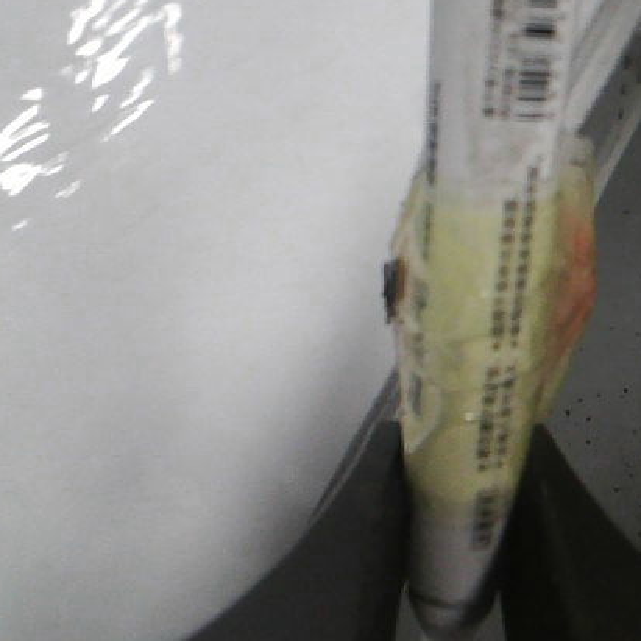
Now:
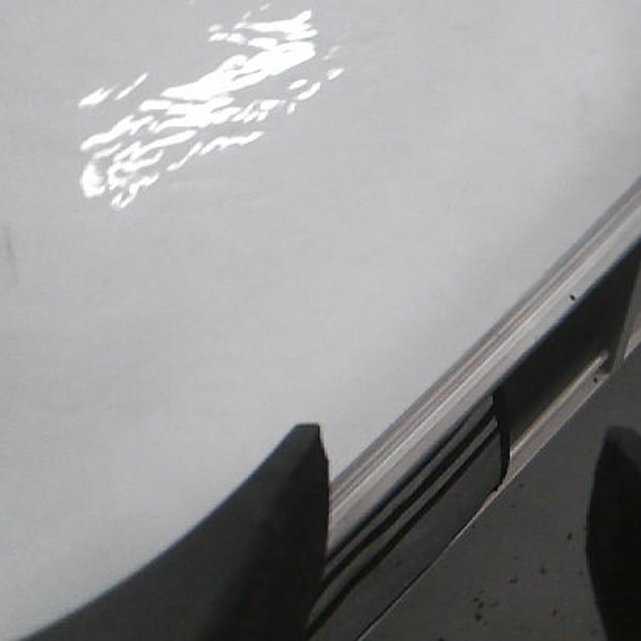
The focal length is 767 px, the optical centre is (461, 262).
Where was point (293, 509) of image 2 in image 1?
on the gripper
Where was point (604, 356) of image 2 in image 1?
hidden
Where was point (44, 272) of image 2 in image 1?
out of view
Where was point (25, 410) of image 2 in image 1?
out of view
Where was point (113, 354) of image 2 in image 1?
out of view
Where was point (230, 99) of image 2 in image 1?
out of view
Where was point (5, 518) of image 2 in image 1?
out of view
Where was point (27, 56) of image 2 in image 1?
out of view
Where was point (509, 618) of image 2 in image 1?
hidden
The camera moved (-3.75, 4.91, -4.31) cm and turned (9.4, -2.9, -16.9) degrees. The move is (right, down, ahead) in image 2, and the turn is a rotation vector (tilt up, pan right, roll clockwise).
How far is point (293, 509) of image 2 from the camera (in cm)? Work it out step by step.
Match in image 1: it moves with the camera, so can't triangulate
Depth by eye ≈ 9.1 cm
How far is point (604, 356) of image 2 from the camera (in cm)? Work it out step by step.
Match in image 1: hidden, so can't triangulate
Depth by eye ≈ 69.2 cm
